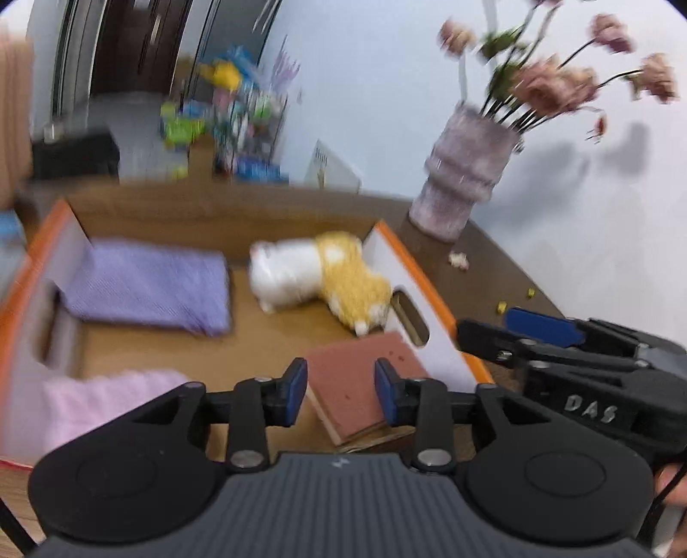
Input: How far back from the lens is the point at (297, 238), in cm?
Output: Roughly 31.9 centimeters.
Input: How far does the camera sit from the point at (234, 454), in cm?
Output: Roughly 6.0 centimeters.
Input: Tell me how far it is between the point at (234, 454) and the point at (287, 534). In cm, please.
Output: Roughly 2.6 centimeters.
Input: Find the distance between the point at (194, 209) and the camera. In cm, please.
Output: Roughly 26.1 centimeters.
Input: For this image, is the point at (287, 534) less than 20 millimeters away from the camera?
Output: No.
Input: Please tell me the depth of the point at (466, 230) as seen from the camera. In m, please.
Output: Roughly 0.647 meters.
